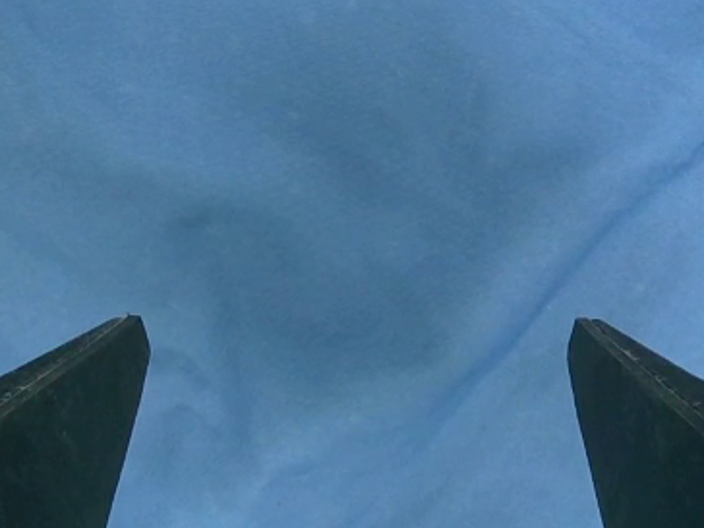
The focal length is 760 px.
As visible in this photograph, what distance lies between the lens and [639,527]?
0.361 feet

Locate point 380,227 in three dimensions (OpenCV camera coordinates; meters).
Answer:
(0.008, -0.010, 0.205)

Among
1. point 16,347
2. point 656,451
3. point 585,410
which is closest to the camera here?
point 656,451

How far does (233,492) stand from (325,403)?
40mm

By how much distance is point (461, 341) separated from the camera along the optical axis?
21.2 centimetres

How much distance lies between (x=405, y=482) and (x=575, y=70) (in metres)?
0.126

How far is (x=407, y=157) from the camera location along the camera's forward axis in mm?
201

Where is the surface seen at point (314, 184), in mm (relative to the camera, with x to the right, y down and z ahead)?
(-10, -21, 204)

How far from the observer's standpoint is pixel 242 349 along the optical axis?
0.708 ft

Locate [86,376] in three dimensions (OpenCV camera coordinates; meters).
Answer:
(-0.043, 0.018, 0.124)

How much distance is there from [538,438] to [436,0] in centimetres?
12.5

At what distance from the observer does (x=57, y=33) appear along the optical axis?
0.197 metres

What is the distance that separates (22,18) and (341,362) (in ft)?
0.407

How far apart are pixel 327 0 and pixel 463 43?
0.119 feet

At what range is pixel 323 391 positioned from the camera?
0.715 ft

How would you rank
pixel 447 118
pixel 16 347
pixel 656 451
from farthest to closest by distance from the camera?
pixel 16 347, pixel 447 118, pixel 656 451

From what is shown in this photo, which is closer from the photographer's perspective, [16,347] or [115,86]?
[115,86]

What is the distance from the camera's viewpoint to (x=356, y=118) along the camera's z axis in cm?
19.9

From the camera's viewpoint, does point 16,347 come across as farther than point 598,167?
Yes

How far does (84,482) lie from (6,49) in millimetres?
126

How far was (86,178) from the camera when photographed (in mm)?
206

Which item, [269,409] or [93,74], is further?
[269,409]

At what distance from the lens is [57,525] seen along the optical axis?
11.4 cm
